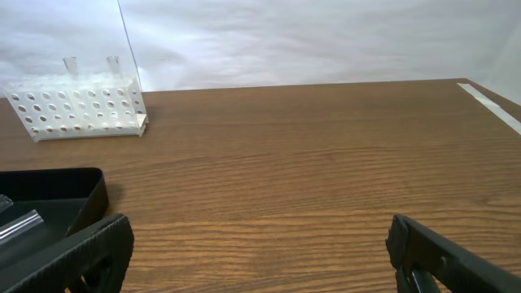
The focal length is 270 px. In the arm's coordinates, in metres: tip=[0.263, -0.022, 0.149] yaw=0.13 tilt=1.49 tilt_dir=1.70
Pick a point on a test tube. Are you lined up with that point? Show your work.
Test tube: at (29, 220)
Going straight down, the gripper lands: below the image
Error right in the image ≈ -0.263 m
Error up in the image ≈ 0.136 m
Image right, in the arm's axes = (cos(yaw), sin(yaw)) = (cos(0.13), sin(0.13)) = (0.992, 0.130)
Image up, in the arm's axes = (-sin(yaw), cos(yaw)) = (-0.130, 0.992)
Move = error right × image right + error up × image up = -0.263 × (0.992, 0.130) + 0.136 × (-0.130, 0.992) = (-0.279, 0.101) m
Goal = tip + move = (0.263, -0.022) + (-0.279, 0.101) = (-0.016, 0.079) m
Distance to move = √((-0.279)² + 0.101²) = 0.297 m
Lined up (within 0.02 m)? 0.297 ≥ 0.02, so no
